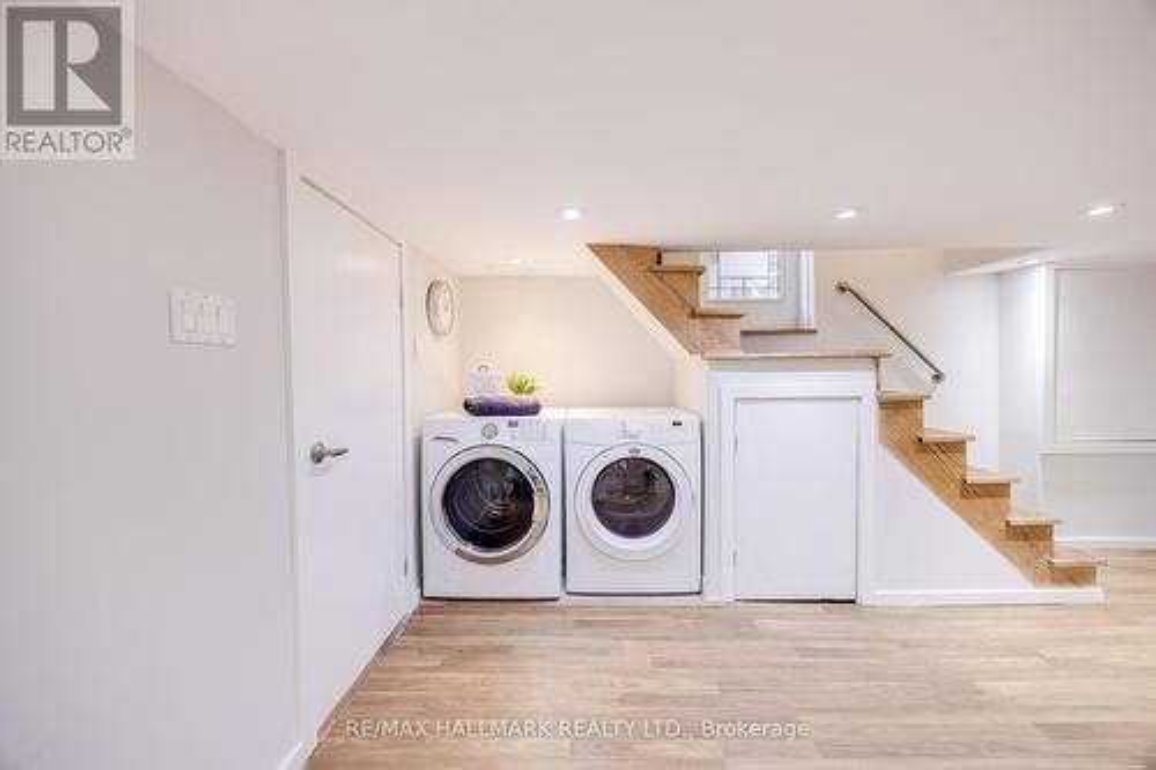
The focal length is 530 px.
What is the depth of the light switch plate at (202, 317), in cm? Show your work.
Opposite edges: (169, 317), (236, 317)
Actual size ≈ 15.0 cm
Size in the image = 236 - 169 = 67 px
Distance from the camera = focal length × actual size / size in the image = 530 × 15.0 / 67 = 118.7 cm
